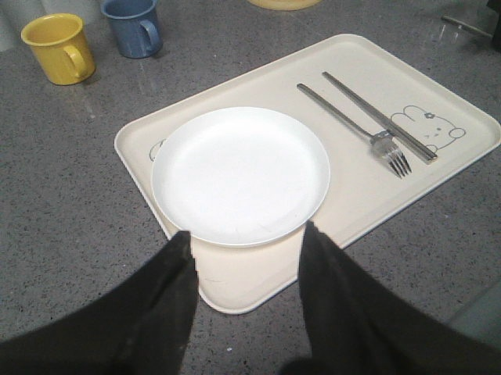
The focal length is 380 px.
### To pick up the round white plate seen at <240, 177>, how wide is it across?
Something like 18.1 cm.

### need distance the fork seen at <385, 148> to the tray seen at <239, 277>
Somewhere around 20.6 cm.

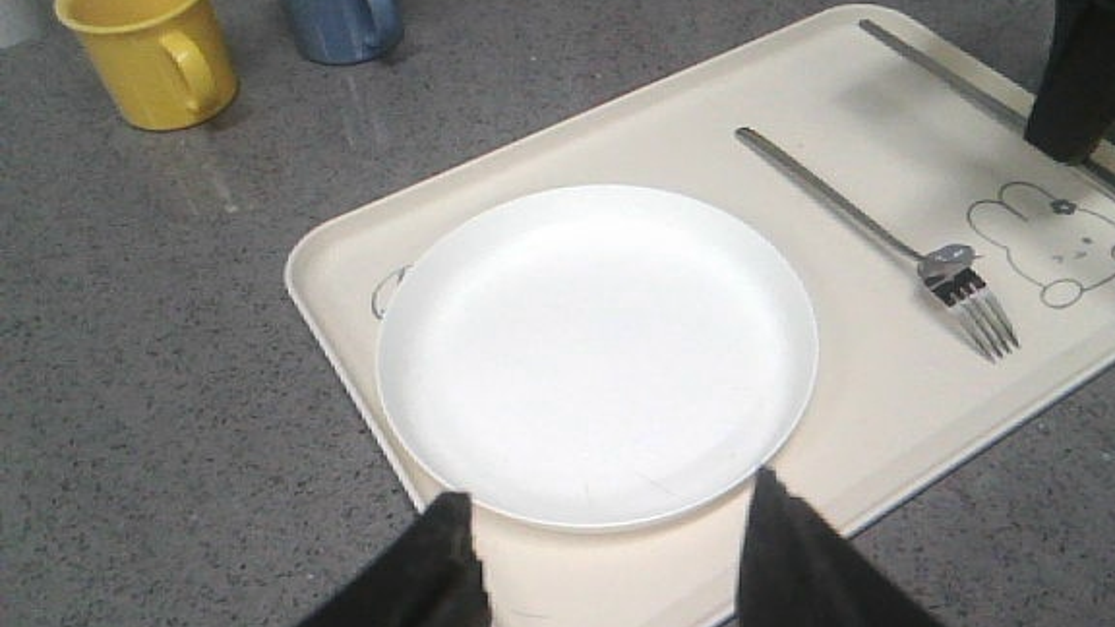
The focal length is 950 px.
### need distance the tray seen at <591, 608> to the fork seen at <949, 273>
Somewhere around 21.3 cm.

